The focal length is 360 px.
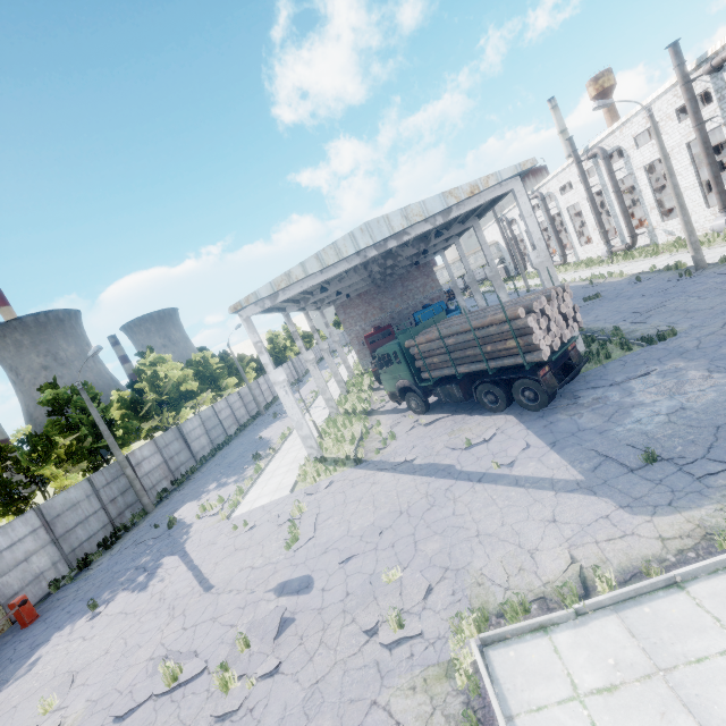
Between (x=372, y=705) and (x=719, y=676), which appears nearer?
(x=719, y=676)

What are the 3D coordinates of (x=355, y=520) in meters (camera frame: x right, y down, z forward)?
(-0.22, 4.72, 10.91)

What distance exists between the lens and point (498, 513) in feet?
27.6

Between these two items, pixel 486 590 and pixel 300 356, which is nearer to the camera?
pixel 486 590

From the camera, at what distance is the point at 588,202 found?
4028 cm

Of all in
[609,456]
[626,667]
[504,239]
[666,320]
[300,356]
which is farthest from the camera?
[300,356]

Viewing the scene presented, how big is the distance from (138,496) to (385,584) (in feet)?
67.1

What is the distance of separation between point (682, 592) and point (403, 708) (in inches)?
171

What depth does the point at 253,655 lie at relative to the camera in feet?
24.9

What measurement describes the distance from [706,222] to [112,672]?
42.1m

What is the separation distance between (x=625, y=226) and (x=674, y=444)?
116 ft

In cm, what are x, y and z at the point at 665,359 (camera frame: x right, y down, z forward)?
(992, -13, 1191)

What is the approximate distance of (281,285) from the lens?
15.9 metres

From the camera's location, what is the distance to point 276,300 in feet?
53.9

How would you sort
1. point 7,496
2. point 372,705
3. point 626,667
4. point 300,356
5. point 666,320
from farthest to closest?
point 300,356 → point 7,496 → point 666,320 → point 372,705 → point 626,667

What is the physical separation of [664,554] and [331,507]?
900 centimetres

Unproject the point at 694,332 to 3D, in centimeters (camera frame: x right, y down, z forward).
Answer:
(1168, -106, 1277)

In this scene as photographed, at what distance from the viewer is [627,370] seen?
1225 centimetres

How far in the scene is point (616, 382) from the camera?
38.9ft

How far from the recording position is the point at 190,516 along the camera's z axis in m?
18.2

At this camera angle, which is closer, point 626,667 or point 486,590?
point 626,667

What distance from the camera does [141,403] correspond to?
29.0m

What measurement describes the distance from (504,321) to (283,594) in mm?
9990
